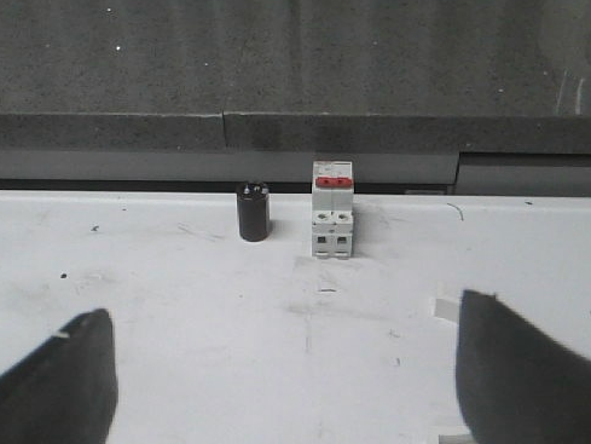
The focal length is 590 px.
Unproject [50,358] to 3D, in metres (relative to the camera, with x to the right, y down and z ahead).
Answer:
(-0.038, 0.021, 0.093)

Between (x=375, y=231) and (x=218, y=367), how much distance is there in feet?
0.654

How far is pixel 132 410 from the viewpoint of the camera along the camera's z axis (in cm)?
42.1

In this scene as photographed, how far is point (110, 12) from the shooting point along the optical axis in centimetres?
75.1

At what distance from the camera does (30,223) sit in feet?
1.902

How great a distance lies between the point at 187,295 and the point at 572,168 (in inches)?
14.94

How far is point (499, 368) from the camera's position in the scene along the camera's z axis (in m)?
0.100

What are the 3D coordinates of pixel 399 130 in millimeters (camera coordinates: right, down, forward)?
(96, -85, 546)

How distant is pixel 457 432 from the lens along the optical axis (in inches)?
15.56

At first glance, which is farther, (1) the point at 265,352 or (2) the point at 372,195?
(2) the point at 372,195

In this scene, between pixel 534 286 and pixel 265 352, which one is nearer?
pixel 265 352

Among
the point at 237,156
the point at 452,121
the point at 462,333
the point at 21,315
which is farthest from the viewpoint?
the point at 237,156

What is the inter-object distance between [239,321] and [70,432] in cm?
38.9

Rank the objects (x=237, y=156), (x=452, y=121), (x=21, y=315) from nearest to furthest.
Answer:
(x=21, y=315) → (x=452, y=121) → (x=237, y=156)

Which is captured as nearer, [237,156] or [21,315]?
[21,315]

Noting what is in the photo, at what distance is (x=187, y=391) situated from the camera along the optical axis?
0.433 m

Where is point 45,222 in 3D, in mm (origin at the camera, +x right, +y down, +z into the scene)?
(-245, 0, 581)

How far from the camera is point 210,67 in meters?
0.623

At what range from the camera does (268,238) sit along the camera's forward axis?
21.90 inches

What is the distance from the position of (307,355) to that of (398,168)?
8.85 inches

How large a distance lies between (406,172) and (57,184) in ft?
1.209

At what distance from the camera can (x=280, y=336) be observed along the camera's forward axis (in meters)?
0.469

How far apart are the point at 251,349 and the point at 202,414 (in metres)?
0.062
